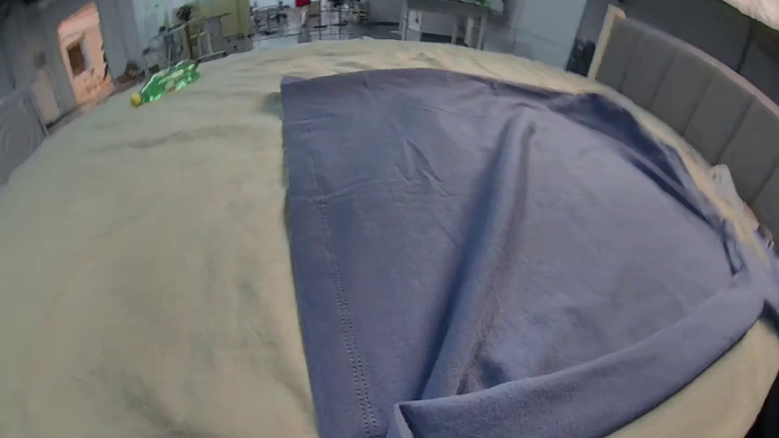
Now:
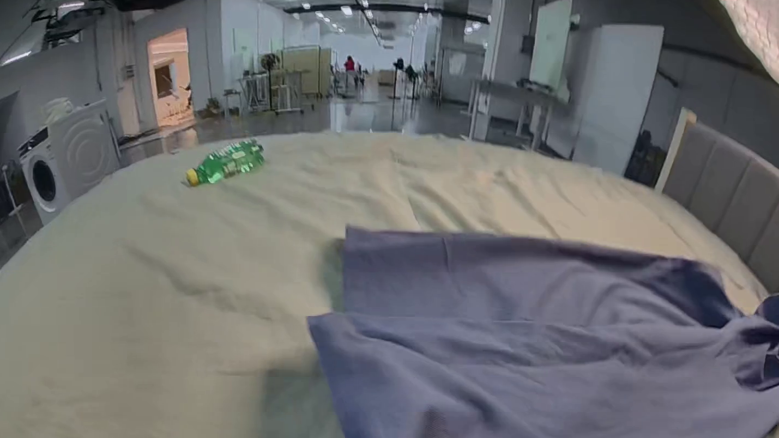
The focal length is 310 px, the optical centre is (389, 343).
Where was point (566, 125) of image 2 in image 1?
[501, 34]
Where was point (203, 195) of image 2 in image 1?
[148, 108]
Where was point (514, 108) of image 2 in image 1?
[446, 23]
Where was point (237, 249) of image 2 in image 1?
[190, 116]
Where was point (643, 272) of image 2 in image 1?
[550, 101]
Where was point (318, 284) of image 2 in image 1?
[261, 114]
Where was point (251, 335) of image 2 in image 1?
[209, 145]
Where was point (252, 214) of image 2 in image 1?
[198, 100]
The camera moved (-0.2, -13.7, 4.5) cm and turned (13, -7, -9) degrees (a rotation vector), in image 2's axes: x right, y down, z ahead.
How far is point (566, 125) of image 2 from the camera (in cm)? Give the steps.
In image 1: (501, 34)
Lens distortion: too large to triangulate
Depth by eye ≈ 271.0 cm
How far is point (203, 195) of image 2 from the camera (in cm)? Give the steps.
In image 1: (148, 108)
Lens distortion: too large to triangulate
Depth by eye ≈ 40.8 cm
